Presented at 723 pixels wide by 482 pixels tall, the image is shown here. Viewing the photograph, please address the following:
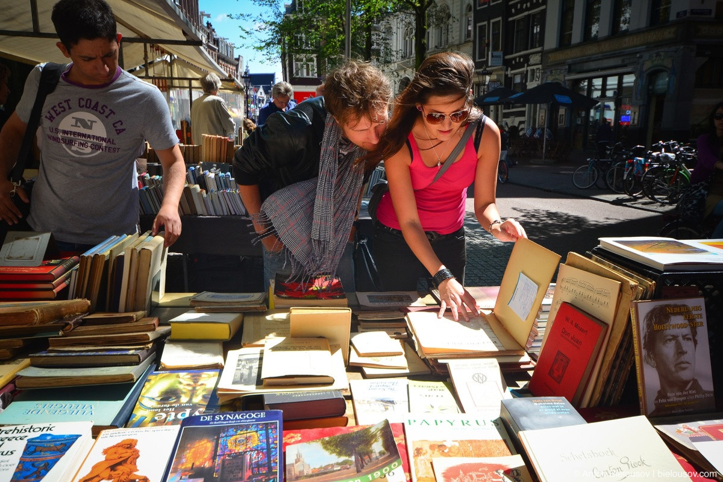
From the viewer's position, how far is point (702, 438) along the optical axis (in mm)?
1091

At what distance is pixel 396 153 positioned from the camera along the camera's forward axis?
180 centimetres

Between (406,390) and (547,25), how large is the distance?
23466mm

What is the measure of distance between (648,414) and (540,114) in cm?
2248

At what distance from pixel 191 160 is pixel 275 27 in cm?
1869

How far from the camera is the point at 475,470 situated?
3.31ft

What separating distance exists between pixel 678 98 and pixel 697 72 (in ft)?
3.42

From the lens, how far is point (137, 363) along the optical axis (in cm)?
138

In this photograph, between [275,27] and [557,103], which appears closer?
[557,103]

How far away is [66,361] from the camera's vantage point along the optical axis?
4.38ft

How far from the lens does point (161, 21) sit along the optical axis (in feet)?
17.9

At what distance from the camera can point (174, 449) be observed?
1000mm

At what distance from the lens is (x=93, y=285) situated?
163 centimetres

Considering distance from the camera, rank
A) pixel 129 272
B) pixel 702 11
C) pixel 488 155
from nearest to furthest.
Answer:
pixel 129 272 < pixel 488 155 < pixel 702 11

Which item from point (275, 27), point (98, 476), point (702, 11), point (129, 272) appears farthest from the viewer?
point (275, 27)

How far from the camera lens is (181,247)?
371 centimetres

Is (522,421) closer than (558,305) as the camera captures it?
Yes

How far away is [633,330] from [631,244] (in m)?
0.36

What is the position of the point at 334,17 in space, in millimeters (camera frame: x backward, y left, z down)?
(-17984, 1018, -8478)

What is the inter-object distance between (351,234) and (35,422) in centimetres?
132

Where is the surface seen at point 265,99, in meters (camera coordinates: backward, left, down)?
(-35.69, 7.24, -10.65)

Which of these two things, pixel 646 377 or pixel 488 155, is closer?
pixel 646 377

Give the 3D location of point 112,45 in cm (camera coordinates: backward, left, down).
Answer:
(-189, 99, -78)
